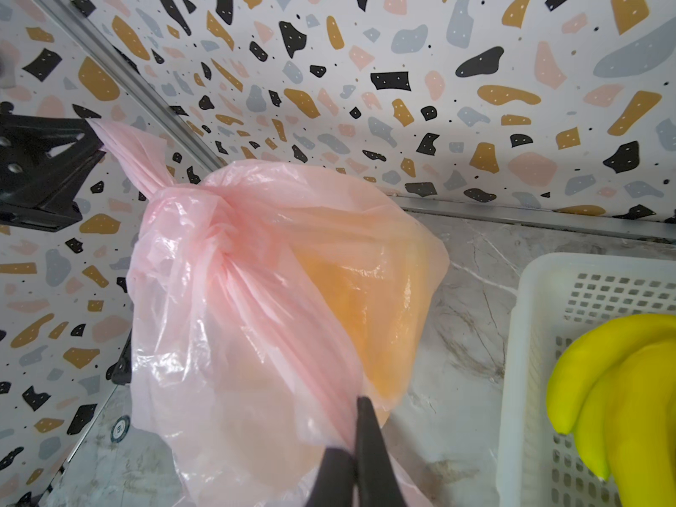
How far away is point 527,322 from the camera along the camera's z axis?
25.1 centimetres

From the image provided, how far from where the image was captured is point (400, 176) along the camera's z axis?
0.498 meters

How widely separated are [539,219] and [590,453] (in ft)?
0.912

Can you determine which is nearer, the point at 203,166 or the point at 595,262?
the point at 595,262

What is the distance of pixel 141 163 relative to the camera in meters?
0.229

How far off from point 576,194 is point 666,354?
228mm

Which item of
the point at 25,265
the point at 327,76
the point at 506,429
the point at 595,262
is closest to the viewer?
the point at 506,429

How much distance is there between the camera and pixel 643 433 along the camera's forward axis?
191 millimetres

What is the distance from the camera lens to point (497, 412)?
12.28 inches

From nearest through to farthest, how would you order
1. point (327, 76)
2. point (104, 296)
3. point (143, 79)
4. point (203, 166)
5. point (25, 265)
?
point (327, 76) → point (25, 265) → point (143, 79) → point (104, 296) → point (203, 166)

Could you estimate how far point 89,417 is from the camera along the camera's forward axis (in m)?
0.641

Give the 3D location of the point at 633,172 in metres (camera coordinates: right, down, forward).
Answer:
(0.348, -0.089, 0.311)

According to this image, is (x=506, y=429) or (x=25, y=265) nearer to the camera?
(x=506, y=429)

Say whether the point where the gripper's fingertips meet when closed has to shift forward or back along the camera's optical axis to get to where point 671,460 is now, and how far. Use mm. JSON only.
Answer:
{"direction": "forward", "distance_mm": 84}

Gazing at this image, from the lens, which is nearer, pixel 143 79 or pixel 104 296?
pixel 143 79

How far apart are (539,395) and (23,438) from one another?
0.856 metres

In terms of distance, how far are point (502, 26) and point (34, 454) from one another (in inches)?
38.52

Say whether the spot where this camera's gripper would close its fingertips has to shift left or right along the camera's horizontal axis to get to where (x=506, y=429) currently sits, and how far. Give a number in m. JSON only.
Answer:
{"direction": "right", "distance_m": 0.131}

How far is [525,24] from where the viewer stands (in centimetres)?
25.4

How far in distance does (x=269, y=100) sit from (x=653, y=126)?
502 millimetres

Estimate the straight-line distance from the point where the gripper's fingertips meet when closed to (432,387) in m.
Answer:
0.302

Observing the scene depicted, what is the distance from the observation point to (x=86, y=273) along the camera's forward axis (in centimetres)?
59.8

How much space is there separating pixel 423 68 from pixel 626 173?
0.269 meters

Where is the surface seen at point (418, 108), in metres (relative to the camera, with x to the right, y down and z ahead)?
(0.109, -0.182, 0.376)

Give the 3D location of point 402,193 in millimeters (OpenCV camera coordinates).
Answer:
(124, -106, 531)

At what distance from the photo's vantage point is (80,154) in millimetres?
235

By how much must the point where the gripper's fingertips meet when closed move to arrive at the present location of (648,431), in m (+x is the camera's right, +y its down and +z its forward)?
(0.216, 0.069, 0.095)
